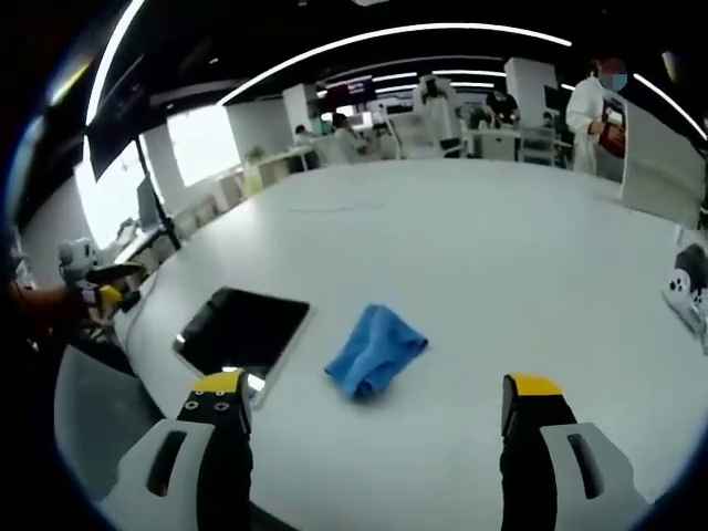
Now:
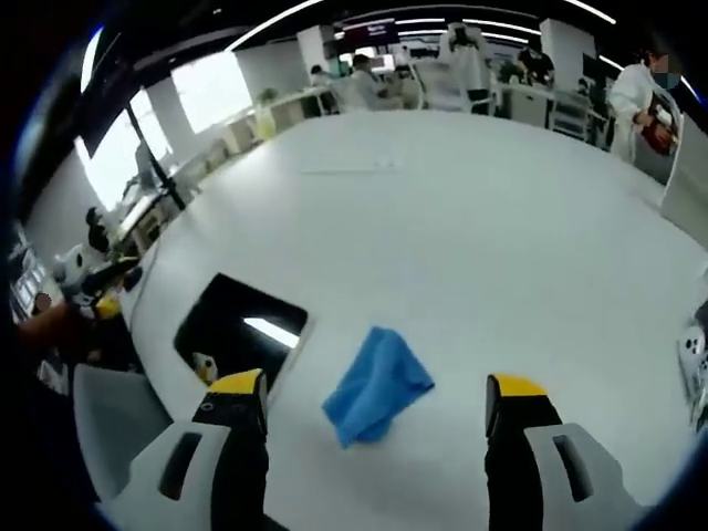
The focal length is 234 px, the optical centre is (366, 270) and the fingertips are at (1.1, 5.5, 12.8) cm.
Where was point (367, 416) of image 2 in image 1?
[369, 364]
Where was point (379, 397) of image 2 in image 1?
[378, 352]
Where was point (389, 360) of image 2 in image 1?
[384, 327]
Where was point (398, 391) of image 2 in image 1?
[395, 350]
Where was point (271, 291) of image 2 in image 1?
[273, 294]
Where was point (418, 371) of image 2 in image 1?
[411, 334]
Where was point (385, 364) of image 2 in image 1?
[381, 330]
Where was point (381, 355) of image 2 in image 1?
[376, 324]
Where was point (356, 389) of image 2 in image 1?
[357, 352]
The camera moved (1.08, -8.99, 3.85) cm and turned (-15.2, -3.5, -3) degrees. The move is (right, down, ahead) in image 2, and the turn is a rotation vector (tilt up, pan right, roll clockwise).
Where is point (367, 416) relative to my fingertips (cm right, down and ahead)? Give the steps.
Same point in image 1: (369, 364)
Lens distortion: too large to triangulate
Depth: about 16.4 cm
Right of the camera: about 0.1 cm
Down from the camera: about 11.9 cm
From the fingertips = (right, down, depth) - fingertips = (0.1, 11.9, 16.4) - (1.1, 5.5, 12.8) = (-1.0, 6.4, 3.6) cm
Between the fingers? no
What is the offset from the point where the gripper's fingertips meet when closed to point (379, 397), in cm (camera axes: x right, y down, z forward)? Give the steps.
Same point in image 1: (378, 352)
Lens distortion: too large to triangulate
Depth: about 18.0 cm
Right of the camera: about 1.2 cm
Down from the camera: about 11.0 cm
From the fingertips = (right, down, depth) - fingertips = (1.2, 11.0, 18.0) - (1.1, 5.5, 12.8) = (0.1, 5.5, 5.2) cm
Between the fingers? no
